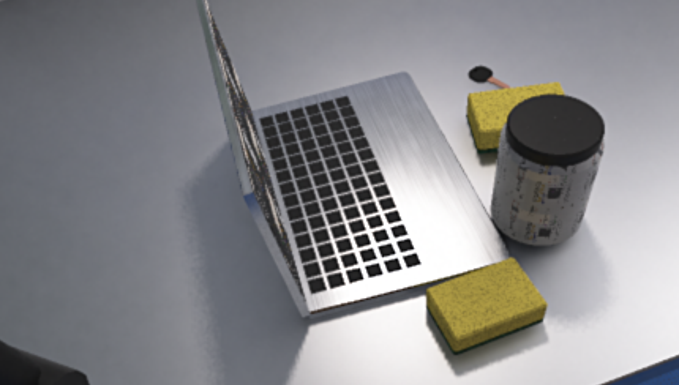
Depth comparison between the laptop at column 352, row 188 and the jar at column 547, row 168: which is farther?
laptop
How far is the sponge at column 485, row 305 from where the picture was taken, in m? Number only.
0.610
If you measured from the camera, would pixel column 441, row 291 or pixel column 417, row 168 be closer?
pixel column 441, row 291
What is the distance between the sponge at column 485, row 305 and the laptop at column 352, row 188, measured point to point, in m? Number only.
0.198
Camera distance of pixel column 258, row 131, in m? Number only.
0.807
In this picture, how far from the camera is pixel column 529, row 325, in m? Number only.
0.623
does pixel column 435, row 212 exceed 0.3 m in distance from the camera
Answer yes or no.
yes
